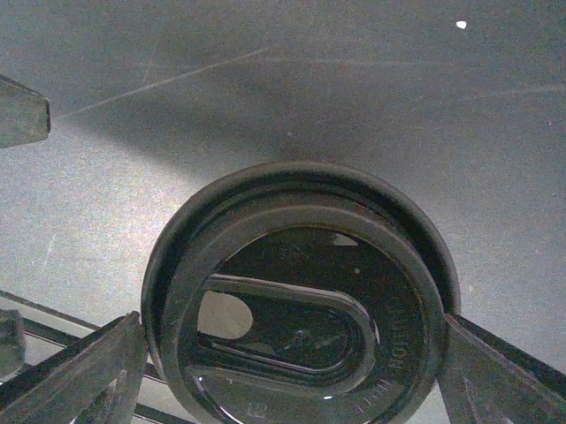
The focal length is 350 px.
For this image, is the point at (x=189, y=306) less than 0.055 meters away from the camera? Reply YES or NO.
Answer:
NO
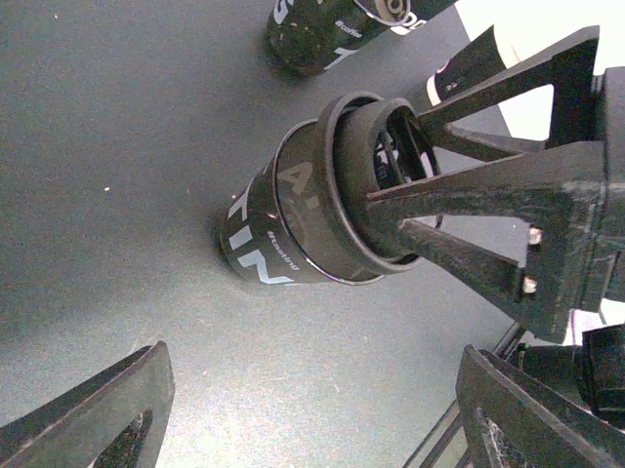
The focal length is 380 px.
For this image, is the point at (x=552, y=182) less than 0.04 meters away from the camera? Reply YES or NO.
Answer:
NO
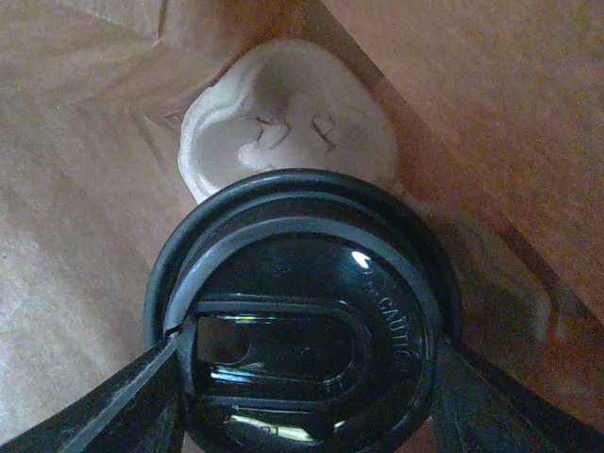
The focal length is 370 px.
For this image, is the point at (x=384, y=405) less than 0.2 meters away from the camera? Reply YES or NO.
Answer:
YES
